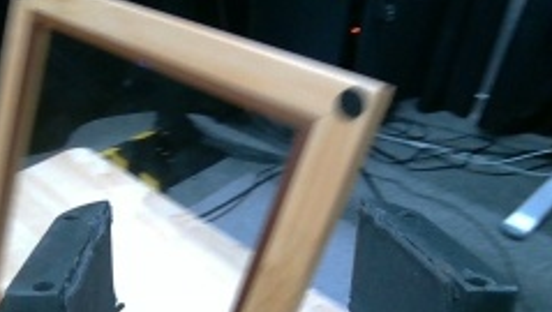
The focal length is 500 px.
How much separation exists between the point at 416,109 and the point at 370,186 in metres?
0.590

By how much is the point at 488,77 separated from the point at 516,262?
0.818 meters

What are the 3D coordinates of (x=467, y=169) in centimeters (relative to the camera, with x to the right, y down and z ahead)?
(65.0, 5.5, 187.2)

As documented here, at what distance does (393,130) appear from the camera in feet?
6.685

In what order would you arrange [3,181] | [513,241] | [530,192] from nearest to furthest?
1. [3,181]
2. [513,241]
3. [530,192]

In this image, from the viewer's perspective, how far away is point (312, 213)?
0.187 metres

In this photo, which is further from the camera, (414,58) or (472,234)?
(414,58)

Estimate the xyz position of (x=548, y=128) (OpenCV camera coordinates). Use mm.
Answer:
(969, -91, 2018)

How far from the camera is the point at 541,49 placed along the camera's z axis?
1.880m

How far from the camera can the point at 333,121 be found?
0.594ft

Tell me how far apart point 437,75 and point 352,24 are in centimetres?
68.0

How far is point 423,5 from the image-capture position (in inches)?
71.86

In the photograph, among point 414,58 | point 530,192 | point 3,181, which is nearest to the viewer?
point 3,181

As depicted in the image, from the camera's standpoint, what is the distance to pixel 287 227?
0.190 metres

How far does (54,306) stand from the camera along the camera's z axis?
0.214 ft

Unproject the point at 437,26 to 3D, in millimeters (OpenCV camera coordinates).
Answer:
(569, -461, 1983)

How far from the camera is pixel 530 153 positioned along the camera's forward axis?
1.935 m

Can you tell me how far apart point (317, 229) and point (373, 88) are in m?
0.053

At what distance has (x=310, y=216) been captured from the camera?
18.7 centimetres

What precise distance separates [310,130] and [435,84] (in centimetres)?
203.3

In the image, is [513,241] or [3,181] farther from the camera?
[513,241]

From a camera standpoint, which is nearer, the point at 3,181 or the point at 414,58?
the point at 3,181

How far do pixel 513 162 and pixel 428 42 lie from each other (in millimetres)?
527
